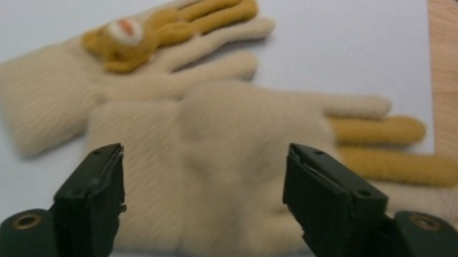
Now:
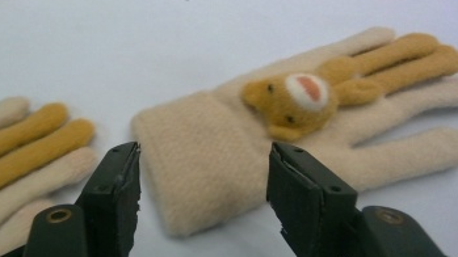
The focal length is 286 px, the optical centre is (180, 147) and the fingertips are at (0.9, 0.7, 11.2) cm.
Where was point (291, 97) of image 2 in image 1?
[111, 36]
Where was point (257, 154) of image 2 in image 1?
[89, 82]
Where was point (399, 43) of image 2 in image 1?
out of view
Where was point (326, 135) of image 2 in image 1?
[151, 67]
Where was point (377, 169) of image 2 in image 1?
[188, 84]
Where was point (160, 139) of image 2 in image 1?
[9, 82]
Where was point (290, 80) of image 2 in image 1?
[112, 24]
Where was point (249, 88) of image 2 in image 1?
[87, 37]
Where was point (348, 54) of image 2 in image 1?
[176, 7]
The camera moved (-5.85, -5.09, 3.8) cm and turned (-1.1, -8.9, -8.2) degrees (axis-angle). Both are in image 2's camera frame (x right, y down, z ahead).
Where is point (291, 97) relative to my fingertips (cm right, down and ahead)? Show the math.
Match in image 1: (111, 36)
Lens distortion: small
Without the rotation = (111, 36) rotated by (1.1, 8.9, 8.2) degrees = (173, 27)
Disparity in x = 173 - 291 = -118 px
Pixels from centre = 173 - 180 = -7 px
Depth = (focal length * move right - pixels from centre * move ahead) / disparity = (286 * (-5.85) - (-7) * 3.8) / (-118) = (-1673.1 - (-26.6)) / (-118) = -1646.5 / (-118) = 14.0 cm
Right of the camera = (x - centre x) * depth / focal length = (291 - 180) * 14.0 / 286 = 5.4 cm
Down from the camera = (y - centre y) * depth / focal length = (97 - 147) * 14.0 / 286 = -2.4 cm
From the fingertips = (right, down, depth) - fingertips = (5.4, -2.4, 14.0) - (0.9, 0.7, 11.2) = (4.5, -3.1, 2.8) cm
Between the fingers? no
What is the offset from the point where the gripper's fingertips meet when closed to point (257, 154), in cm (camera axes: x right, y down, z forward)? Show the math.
Match in image 1: (89, 82)
Lens distortion: small
Without the rotation = (89, 82) rotated by (1.1, 8.9, 8.2) degrees = (146, 70)
Disparity in x = 146 - 257 = -111 px
Pixels from centre = 146 - 180 = -34 px
Depth = (focal length * move right - pixels from centre * move ahead) / disparity = (286 * (-5.85) - (-34) * 3.8) / (-111) = (-1673.1 - (-129.2)) / (-111) = -1543.9 / (-111) = 13.9 cm
Right of the camera = (x - centre x) * depth / focal length = (257 - 180) * 13.9 / 286 = 3.7 cm
Down from the camera = (y - centre y) * depth / focal length = (154 - 147) * 13.9 / 286 = 0.3 cm
From the fingertips = (right, down, depth) - fingertips = (3.7, 0.3, 13.9) - (0.9, 0.7, 11.2) = (2.8, -0.4, 2.7) cm
Between the fingers? no
